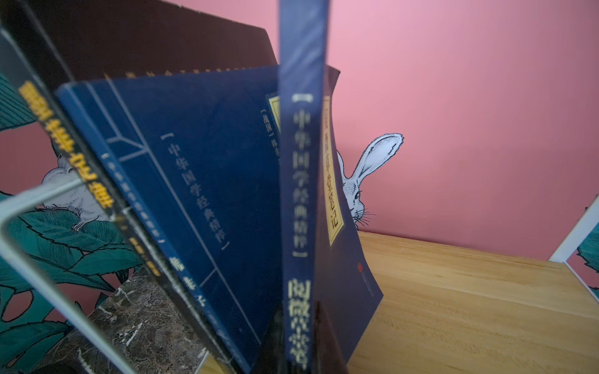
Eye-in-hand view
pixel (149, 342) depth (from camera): 36.8 centimetres
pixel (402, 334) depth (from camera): 16.2 centimetres
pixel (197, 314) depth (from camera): 8.6 centimetres
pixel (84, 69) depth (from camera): 6.5 centimetres
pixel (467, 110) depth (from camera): 31.2 centimetres
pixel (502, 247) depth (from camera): 37.8 centimetres
